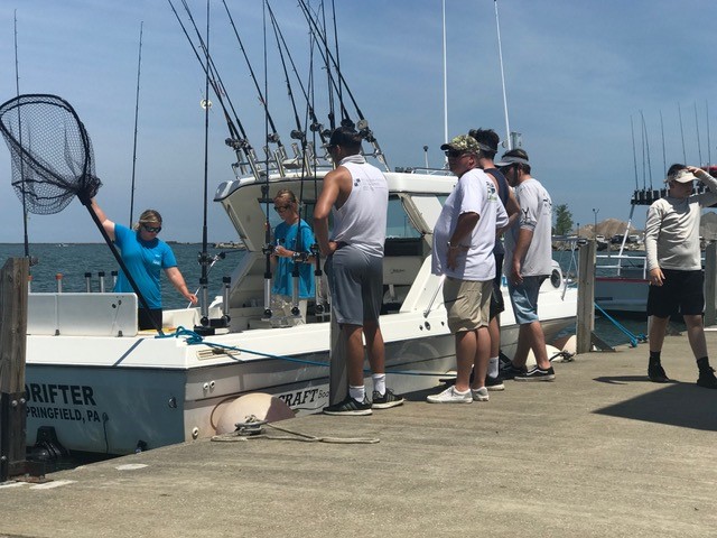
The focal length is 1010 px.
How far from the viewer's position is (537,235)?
7.97 metres

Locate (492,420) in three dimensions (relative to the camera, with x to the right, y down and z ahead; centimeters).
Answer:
(83, 94, 623)

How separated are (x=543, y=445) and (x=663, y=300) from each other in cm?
265

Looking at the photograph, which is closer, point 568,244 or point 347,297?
point 347,297

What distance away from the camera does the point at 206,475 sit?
15.8 feet

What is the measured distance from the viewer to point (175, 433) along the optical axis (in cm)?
702

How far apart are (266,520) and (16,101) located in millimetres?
4106

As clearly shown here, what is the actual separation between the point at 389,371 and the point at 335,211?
9.39 ft

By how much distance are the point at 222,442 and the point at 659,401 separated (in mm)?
3125

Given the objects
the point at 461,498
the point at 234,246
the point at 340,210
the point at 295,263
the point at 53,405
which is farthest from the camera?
the point at 234,246

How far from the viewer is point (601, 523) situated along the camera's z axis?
3.88 meters

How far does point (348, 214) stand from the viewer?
21.0ft

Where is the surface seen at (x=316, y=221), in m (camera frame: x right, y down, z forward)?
(-0.26, -0.29, 6.23)

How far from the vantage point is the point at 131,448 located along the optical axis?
7.30 m

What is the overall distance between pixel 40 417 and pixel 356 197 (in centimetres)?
315

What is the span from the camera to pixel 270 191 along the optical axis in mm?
10219

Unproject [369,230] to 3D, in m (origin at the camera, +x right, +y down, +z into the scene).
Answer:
(0.07, -0.25, 6.47)

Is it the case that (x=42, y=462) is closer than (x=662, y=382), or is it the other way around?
(x=42, y=462)

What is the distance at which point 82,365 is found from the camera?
287 inches

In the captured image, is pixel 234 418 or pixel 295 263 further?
pixel 295 263

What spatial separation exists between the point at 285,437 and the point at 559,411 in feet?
6.27

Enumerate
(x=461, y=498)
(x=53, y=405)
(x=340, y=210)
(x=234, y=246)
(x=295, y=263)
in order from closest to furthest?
(x=461, y=498) → (x=340, y=210) → (x=53, y=405) → (x=295, y=263) → (x=234, y=246)

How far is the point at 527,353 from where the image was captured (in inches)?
328
